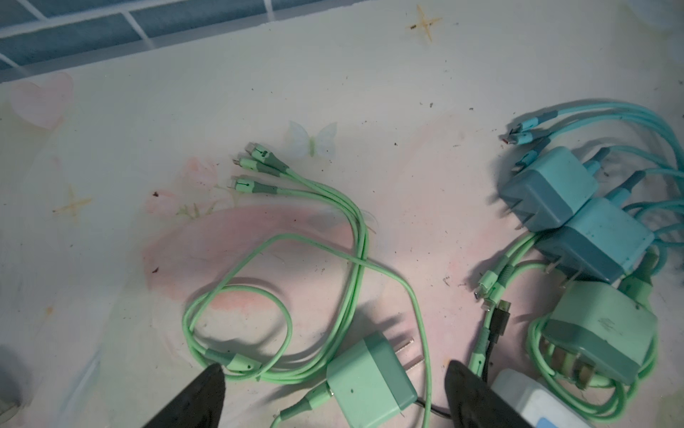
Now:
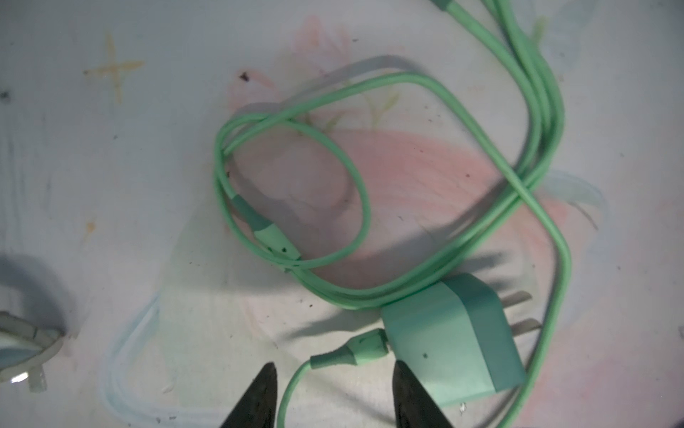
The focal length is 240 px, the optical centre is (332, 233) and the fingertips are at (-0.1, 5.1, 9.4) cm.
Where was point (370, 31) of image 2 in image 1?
[225, 159]
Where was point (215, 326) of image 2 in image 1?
[145, 362]
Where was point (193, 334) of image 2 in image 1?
[127, 374]
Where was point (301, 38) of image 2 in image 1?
[187, 168]
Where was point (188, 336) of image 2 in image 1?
[123, 376]
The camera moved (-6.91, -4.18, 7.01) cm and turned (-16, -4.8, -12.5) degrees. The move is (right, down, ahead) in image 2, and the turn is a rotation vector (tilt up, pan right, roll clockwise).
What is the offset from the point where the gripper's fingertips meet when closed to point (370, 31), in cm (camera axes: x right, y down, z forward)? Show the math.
Same point in image 1: (225, 159)
Lens distortion: small
Corrected for the turn = (225, 159) rotated by (16, 4.8, 12.5) degrees = (262, 58)
Parallax in x = 262 - 370 = -108 px
Pixels from centre = 262 - 332 = -70 px
Depth = (focal length × move right - pixels from centre × move ahead) / parallax = (240 × (-6.91) - (-70) × 7.01) / (-108) = (-1658.4 - (-490.7)) / (-108) = -1167.7 / (-108) = 10.8 cm
Right of the camera ≈ 1.7 cm
Down from the camera ≈ -8.5 cm
Offset = (right, down, depth) - fingertips = (1.7, -8.5, 10.8) - (-0.1, 5.1, 9.4) = (1.8, -13.6, 1.4) cm
Would closing now pinch that exact spot? no
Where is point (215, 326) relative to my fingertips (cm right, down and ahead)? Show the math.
Same point in image 1: (145, 362)
Lens distortion: small
Corrected for the turn = (145, 362) rotated by (16, 4.8, 12.5) degrees = (175, 247)
Parallax in y = 247 - 326 = -79 px
Pixels from centre = 247 - 233 = 14 px
Depth = (focal length × move down - pixels from centre × move ahead) / parallax = (240 × (-4.18) - 14 × 7.01) / (-79) = (-1003.2 - 98.14) / (-79) = -1101.34 / (-79) = 13.9 cm
Right of the camera ≈ -6.8 cm
Down from the camera ≈ 5.0 cm
Offset = (right, down, depth) - fingertips = (-6.8, 5.0, 13.9) - (-0.1, 5.1, 9.4) = (-6.7, -0.1, 4.5) cm
Would closing now pinch that exact spot? no
